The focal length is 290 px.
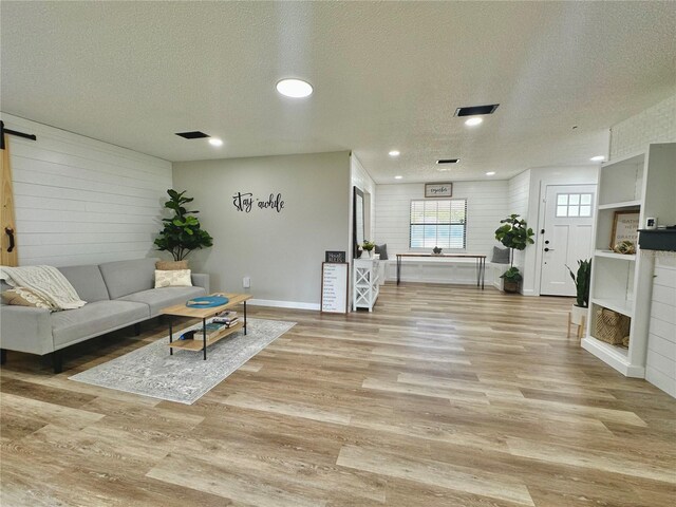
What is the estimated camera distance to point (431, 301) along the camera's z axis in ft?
17.1

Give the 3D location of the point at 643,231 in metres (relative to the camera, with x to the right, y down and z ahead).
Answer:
(2.61, -0.18, 2.45)

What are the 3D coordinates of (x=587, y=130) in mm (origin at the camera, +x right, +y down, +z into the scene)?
(2913, -1435, 3352)

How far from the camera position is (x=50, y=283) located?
2908mm

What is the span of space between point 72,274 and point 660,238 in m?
5.71

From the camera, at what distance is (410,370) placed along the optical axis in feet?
8.54

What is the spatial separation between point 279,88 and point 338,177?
2.03 meters

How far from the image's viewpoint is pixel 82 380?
7.78 feet

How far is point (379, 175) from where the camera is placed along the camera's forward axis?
632 centimetres

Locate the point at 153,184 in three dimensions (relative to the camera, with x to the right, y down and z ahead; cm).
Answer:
(-305, -114, 475)

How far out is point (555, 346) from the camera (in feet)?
10.4

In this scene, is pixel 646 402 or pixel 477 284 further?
pixel 477 284

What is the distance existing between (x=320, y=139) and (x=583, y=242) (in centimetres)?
524

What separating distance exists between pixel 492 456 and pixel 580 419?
32.6 inches

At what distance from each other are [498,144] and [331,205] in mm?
2455

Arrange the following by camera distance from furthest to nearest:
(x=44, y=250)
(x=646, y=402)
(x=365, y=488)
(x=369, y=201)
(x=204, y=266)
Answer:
1. (x=369, y=201)
2. (x=204, y=266)
3. (x=44, y=250)
4. (x=646, y=402)
5. (x=365, y=488)

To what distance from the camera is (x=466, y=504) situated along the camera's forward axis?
4.34ft

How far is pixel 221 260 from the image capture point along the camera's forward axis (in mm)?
4961

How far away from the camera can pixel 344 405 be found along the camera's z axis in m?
2.08

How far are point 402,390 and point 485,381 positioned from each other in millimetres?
735

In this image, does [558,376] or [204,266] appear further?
[204,266]

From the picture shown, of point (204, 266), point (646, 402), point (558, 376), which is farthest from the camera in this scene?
point (204, 266)
